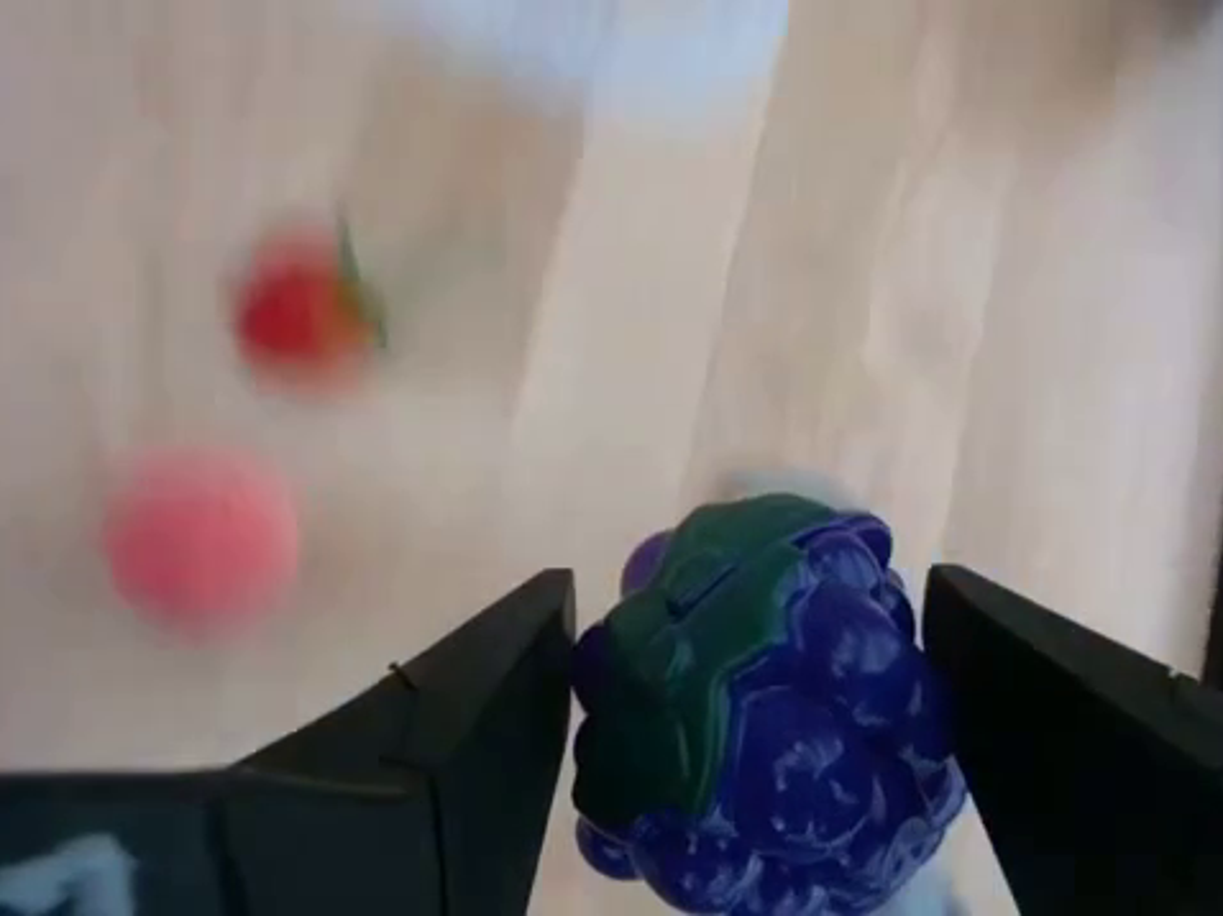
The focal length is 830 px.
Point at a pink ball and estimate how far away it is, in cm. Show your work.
Pixel: (200, 536)
Opposite edges: (202, 451), (202, 633)
Size in the image = 633 - 451 = 182 px
True size ≈ 3.3 cm
Distance = focal length × true size / size in the image = 830 × 3.3 / 182 = 15.0 cm
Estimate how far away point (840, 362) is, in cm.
22.7
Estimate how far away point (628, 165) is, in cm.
19.4
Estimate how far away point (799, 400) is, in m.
0.22
